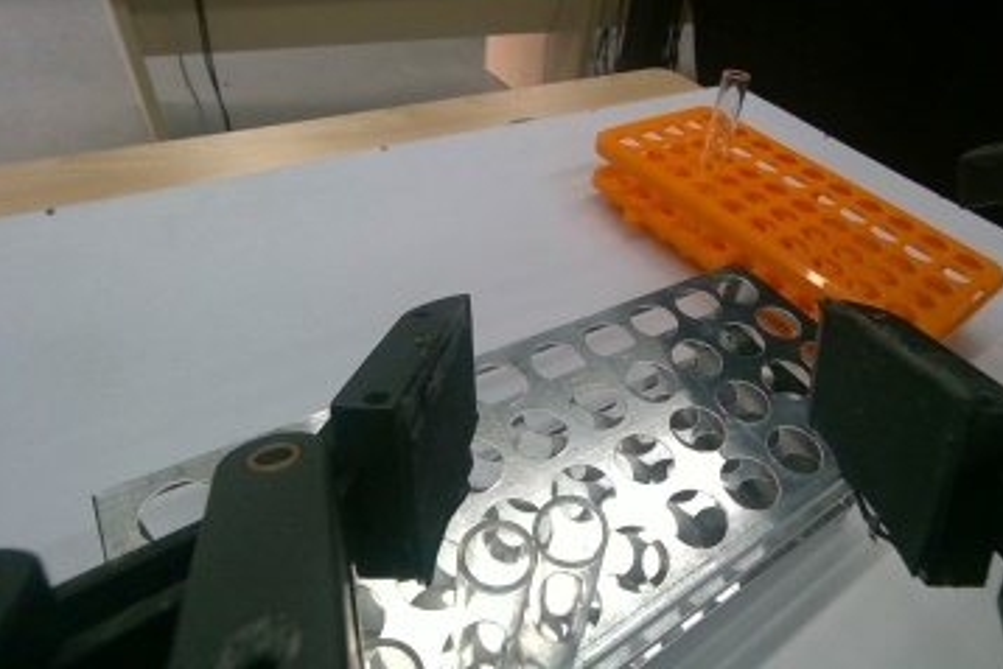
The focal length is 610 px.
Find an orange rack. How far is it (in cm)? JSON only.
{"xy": [777, 216], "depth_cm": 37.0}
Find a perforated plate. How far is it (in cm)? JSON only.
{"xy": [645, 404], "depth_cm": 20.3}
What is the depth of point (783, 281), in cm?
34.1
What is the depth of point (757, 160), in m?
0.417
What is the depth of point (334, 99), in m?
1.947
